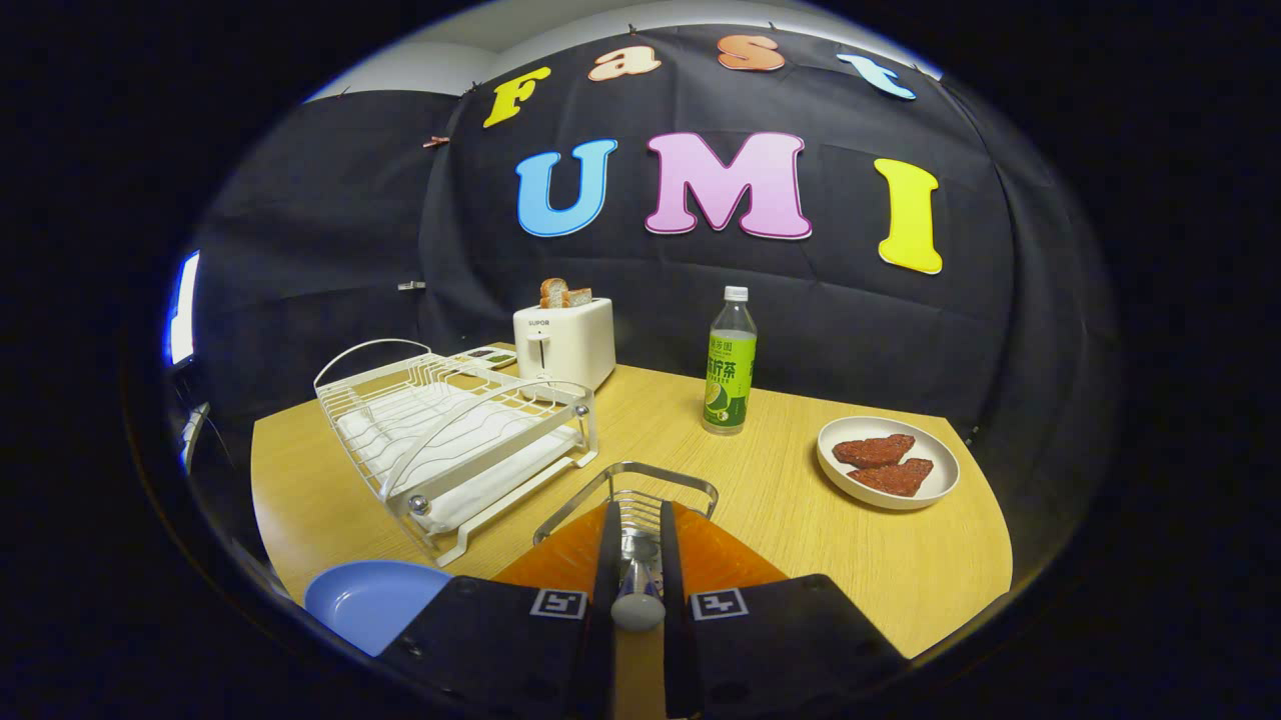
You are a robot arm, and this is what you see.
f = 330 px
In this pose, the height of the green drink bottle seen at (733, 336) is 8.3 inches.
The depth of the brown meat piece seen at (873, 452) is 13.0 inches.
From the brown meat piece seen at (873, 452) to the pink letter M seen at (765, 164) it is 25.1 inches.
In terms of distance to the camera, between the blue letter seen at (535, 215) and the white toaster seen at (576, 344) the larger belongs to the blue letter.
